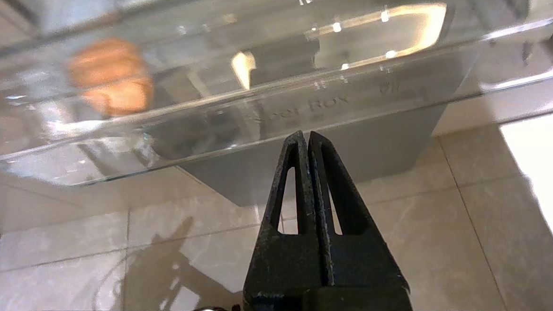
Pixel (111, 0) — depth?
Close to 36.9 cm.
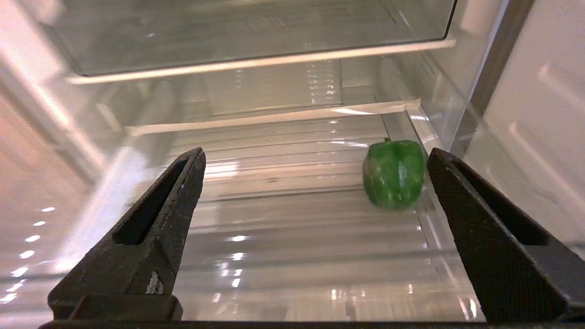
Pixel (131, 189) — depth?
Close to 46.5 cm.
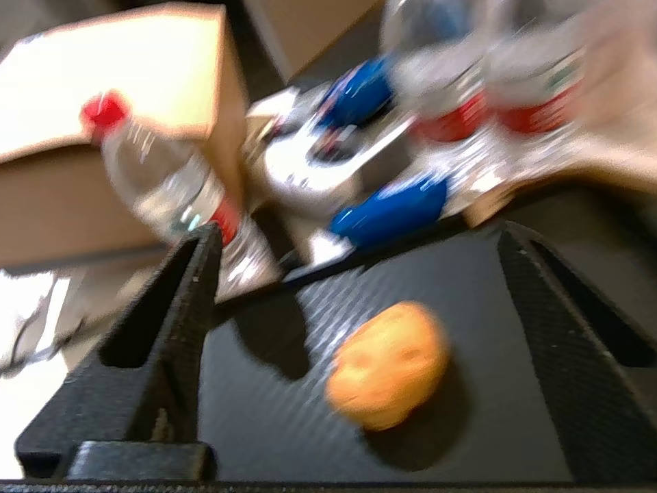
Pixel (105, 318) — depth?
Close to 47.3 cm.
